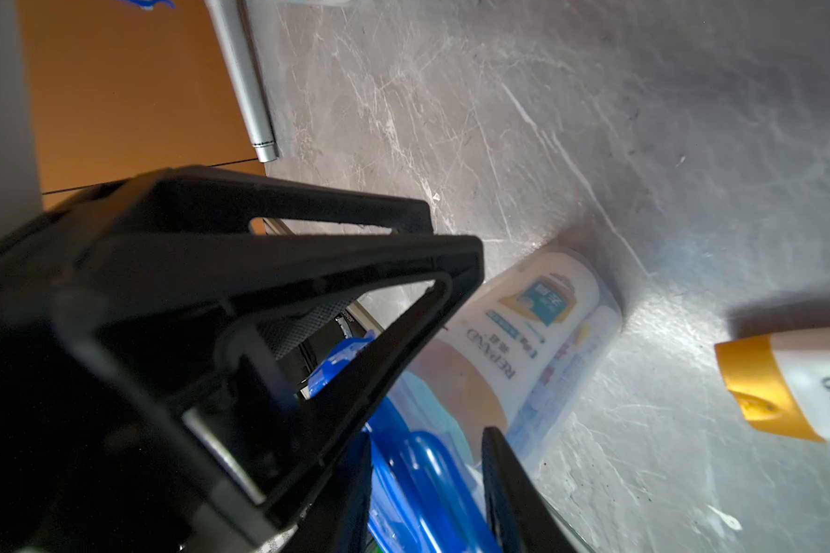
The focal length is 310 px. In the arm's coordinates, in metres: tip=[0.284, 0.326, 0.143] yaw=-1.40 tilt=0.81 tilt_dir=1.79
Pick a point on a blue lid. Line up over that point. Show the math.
Blue lid: at (416, 468)
Where the gripper would land: (442, 432)
Offset right in the picture: about 0.001 m
Offset up in the picture: about -0.001 m
Picture right, in the arm's axes = (cos(yaw), sin(yaw)) = (cos(-1.40), sin(-1.40)) = (0.170, -0.985)
Picture up, in the arm's axes = (-sin(yaw), cos(yaw)) = (0.985, 0.170)
Move = offset right * picture right + offset up * picture up = 0.001 * (0.170, -0.985) + (-0.001) * (0.985, 0.170) = (-0.001, -0.001) m
Goal = tip + move = (0.284, 0.326) + (-0.001, -0.001) = (0.283, 0.325) m
Length of the move = sqrt((-0.001)^2 + (-0.001)^2) = 0.001 m
Lined up before moving (within 0.02 m)? 0.001 < 0.02, so yes
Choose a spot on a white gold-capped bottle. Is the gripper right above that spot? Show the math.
White gold-capped bottle: at (523, 323)
Where the gripper would land: (442, 432)
Offset right in the picture: about -0.008 m (measured parallel to the ground, though from here the point appears right of the landing spot)
Offset up in the picture: about 0.005 m
Picture right, in the arm's axes = (cos(yaw), sin(yaw)) = (cos(-1.40), sin(-1.40)) = (0.170, -0.985)
Picture up, in the arm's axes = (-sin(yaw), cos(yaw)) = (0.985, 0.170)
Move = offset right * picture right + offset up * picture up = -0.008 * (0.170, -0.985) + 0.005 * (0.985, 0.170) = (0.004, 0.009) m
Goal = tip + move = (0.284, 0.326) + (0.004, 0.009) = (0.288, 0.335) m
Length of the move = sqrt(0.004^2 + 0.009^2) = 0.010 m
Lined up (within 0.02 m)? 0.010 < 0.02, so yes
